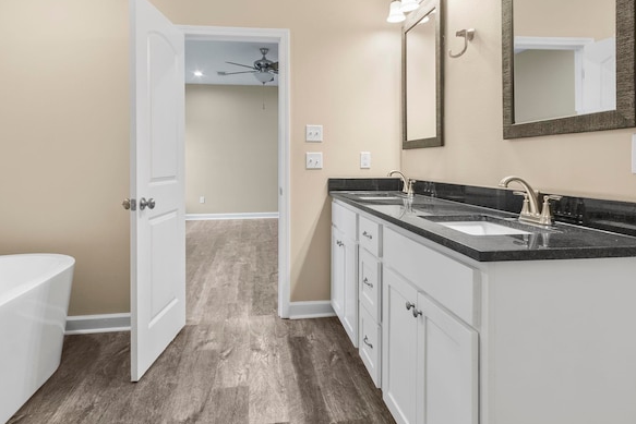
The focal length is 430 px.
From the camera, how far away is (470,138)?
209cm

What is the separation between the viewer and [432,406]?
1249mm

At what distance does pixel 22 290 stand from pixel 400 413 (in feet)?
5.24

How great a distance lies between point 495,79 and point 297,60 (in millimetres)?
1374

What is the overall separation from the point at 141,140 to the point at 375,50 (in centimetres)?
168

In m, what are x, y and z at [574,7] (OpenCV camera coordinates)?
(0.83, -0.66, 1.38)

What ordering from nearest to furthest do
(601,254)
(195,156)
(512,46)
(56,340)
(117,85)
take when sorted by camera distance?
(601,254) < (512,46) < (56,340) < (117,85) < (195,156)

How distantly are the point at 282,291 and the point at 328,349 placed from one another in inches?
24.4

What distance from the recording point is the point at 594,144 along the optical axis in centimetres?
134

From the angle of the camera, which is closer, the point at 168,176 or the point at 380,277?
the point at 380,277

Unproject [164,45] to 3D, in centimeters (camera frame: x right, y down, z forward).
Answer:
(-85, -92, 232)

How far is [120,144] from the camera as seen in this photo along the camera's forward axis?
102 inches

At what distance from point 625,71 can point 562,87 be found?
248 millimetres

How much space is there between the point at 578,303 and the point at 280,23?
7.98 feet

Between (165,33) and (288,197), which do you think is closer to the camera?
(165,33)

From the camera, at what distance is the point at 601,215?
1.27m

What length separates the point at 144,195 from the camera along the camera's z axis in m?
2.08

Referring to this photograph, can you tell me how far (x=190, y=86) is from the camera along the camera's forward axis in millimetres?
7553

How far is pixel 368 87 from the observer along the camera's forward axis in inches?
114

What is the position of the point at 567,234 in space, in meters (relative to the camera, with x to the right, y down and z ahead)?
(0.70, 0.06, 1.20)

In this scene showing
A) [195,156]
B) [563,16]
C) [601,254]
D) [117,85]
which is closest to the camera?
[601,254]

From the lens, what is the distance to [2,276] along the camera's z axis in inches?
90.7

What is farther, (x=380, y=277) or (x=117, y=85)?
(x=117, y=85)
